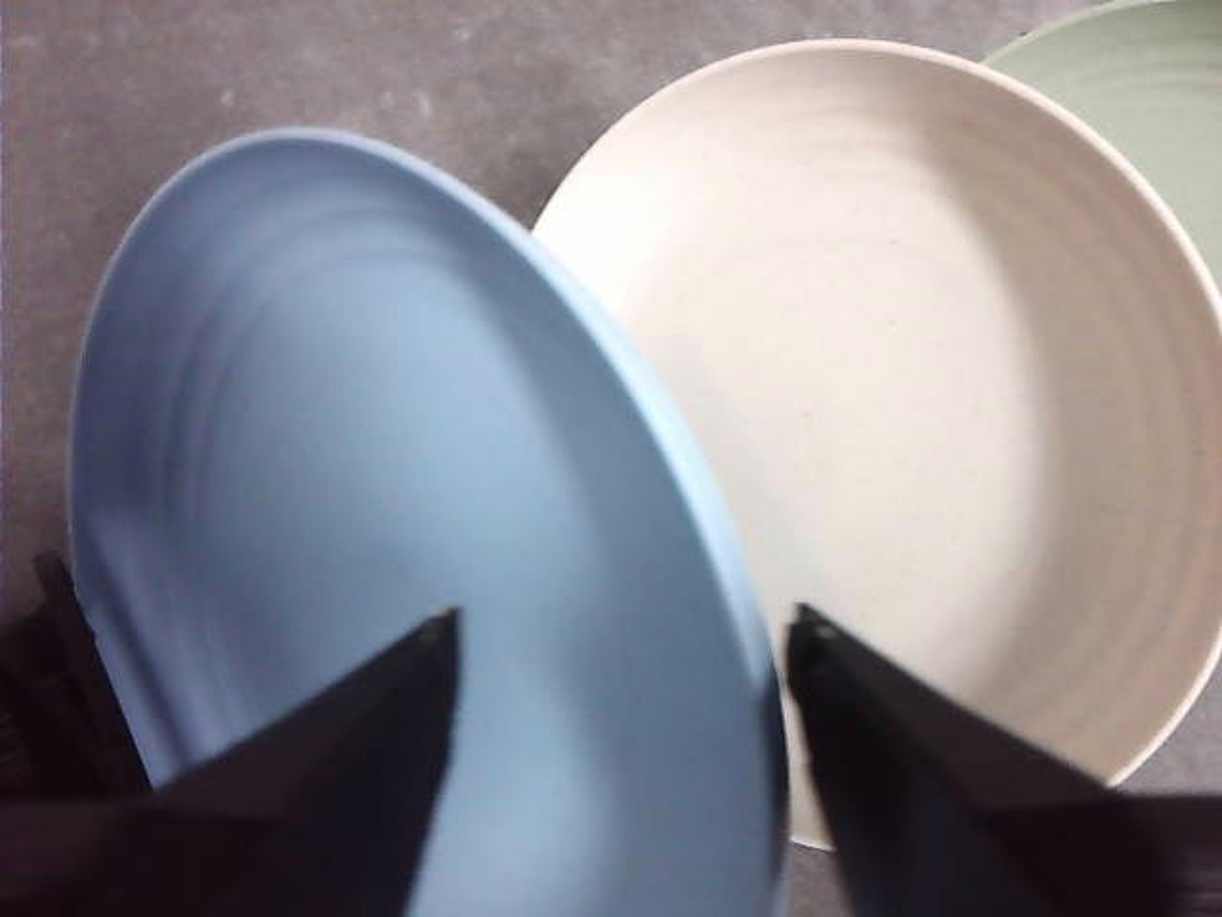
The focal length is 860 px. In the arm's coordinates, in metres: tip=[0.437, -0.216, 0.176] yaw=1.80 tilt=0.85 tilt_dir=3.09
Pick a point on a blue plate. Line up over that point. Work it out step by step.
Blue plate: at (358, 419)
Going straight down, the gripper lands at: (577, 674)
Gap right in the image ≈ -0.044 m
Gap up in the image ≈ 0.048 m
Image right, in the arm's axes = (cos(yaw), sin(yaw)) = (cos(1.80), sin(1.80)) = (-0.227, 0.974)
Image up, in the arm's axes = (-sin(yaw), cos(yaw)) = (-0.974, -0.227)
Move = gap right · image right + gap up · image up = -0.044 · (-0.227, 0.974) + 0.048 · (-0.974, -0.227) = (-0.037, -0.054) m
Goal = tip + move = (0.437, -0.216) + (-0.037, -0.054) = (0.400, -0.270) m
Distance to move = √((-0.037)² + (-0.054)²) = 0.065 m
Lined up already (within 0.02 m)? 0.065 ≥ 0.02, so no
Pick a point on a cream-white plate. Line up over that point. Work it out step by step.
Cream-white plate: at (923, 316)
Going straight down, the gripper lands at: (577, 674)
Gap right in the image ≈ 0.086 m
Gap up in the image ≈ 0.092 m
Image right, in the arm's axes = (cos(yaw), sin(yaw)) = (cos(1.80), sin(1.80)) = (-0.227, 0.974)
Image up, in the arm's axes = (-sin(yaw), cos(yaw)) = (-0.974, -0.227)
Move = gap right · image right + gap up · image up = 0.086 · (-0.227, 0.974) + 0.092 · (-0.974, -0.227) = (-0.109, 0.063) m
Goal = tip + move = (0.437, -0.216) + (-0.109, 0.063) = (0.328, -0.153) m
Distance to move = √((-0.109)² + 0.063²) = 0.126 m
Lined up already (within 0.02 m)? 0.126 ≥ 0.02, so no
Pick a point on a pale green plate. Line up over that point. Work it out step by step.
Pale green plate: at (1135, 67)
Going straight down, the gripper lands at: (577, 674)
Gap right in the image ≈ 0.193 m
Gap up in the image ≈ 0.217 m
Image right, in the arm's axes = (cos(yaw), sin(yaw)) = (cos(1.80), sin(1.80)) = (-0.227, 0.974)
Image up, in the arm's axes = (-sin(yaw), cos(yaw)) = (-0.974, -0.227)
Move = gap right · image right + gap up · image up = 0.193 · (-0.227, 0.974) + 0.217 · (-0.974, -0.227) = (-0.255, 0.139) m
Goal = tip + move = (0.437, -0.216) + (-0.255, 0.139) = (0.182, -0.077) m
Distance to move = √((-0.255)² + 0.139²) = 0.290 m
Lined up already (within 0.02 m)? 0.290 ≥ 0.02, so no
